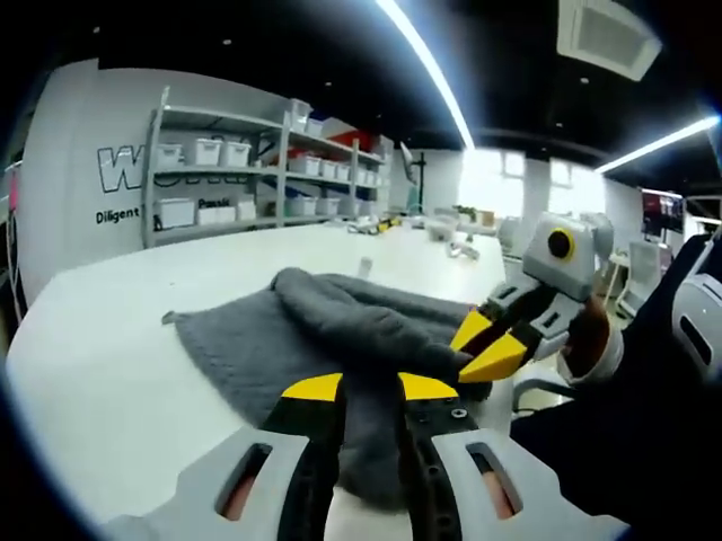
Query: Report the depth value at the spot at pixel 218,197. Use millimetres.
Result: 2443 millimetres
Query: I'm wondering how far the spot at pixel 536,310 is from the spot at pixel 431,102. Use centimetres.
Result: 441.9 centimetres
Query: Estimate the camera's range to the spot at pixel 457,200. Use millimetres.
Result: 5372 millimetres
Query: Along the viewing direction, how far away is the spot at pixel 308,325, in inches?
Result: 10.8 inches
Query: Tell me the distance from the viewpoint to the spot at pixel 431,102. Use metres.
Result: 3.326 metres
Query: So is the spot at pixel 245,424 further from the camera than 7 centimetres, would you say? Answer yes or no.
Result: yes
